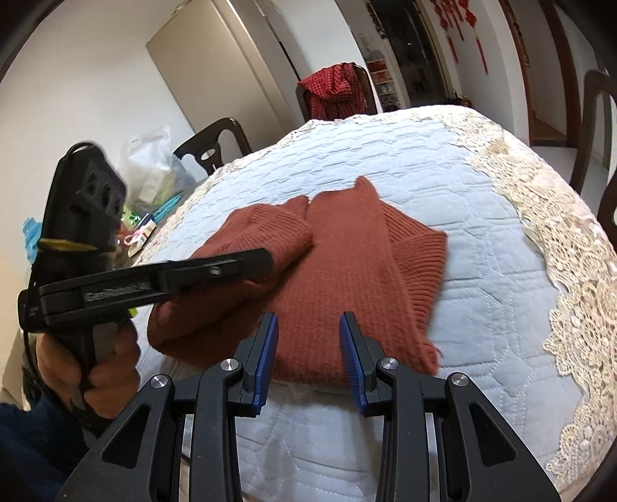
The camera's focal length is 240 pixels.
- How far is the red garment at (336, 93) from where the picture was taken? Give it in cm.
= 83
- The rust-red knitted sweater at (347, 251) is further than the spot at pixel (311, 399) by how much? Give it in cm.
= 5
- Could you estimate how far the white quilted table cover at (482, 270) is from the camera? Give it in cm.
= 13
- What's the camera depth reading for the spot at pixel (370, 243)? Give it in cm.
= 17
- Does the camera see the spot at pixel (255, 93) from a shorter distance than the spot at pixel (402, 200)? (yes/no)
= No
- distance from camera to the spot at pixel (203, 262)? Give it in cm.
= 11
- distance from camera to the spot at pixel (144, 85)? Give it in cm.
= 83
